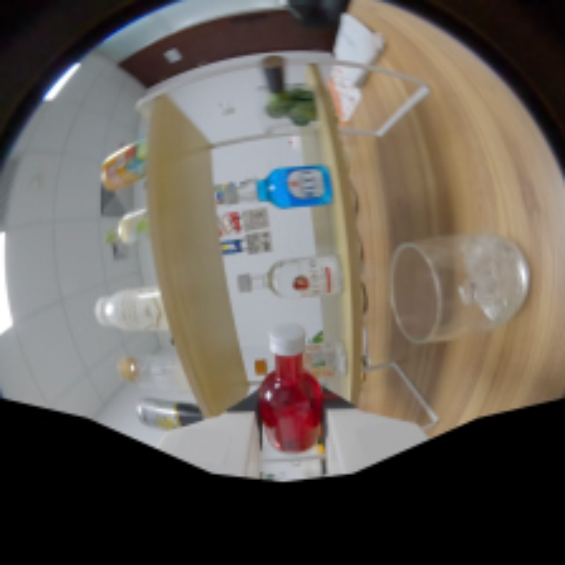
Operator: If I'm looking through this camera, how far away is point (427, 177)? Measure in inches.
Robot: 9.0in, roughly.
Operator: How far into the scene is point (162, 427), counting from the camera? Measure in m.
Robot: Close to 0.241m.
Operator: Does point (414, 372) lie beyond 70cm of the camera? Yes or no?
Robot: no
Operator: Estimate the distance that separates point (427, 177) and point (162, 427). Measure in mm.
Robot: 528mm or so.
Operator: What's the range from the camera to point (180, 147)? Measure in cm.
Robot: Point (180, 147) sits about 20.5cm away.
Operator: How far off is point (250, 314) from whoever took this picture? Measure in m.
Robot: Approximately 2.111m.
